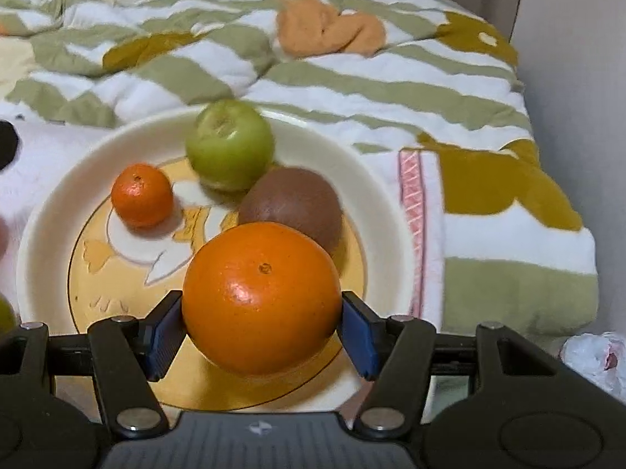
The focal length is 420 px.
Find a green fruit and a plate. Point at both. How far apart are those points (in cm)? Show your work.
Green fruit: pixel (230, 145), depth ≈ 22.1 cm
Plate: pixel (84, 271), depth ≈ 21.4 cm
Offset in the image plane ≈ 10.6 cm
Depth offset = 22.1 − 21.4 = 0.7 cm
Distance = √(offset in the image plane² + depth offset²) = √(10.6² + 0.7²) = 10.6 cm
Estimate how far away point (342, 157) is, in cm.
23.8
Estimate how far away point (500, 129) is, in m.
0.566
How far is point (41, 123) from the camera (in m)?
0.325
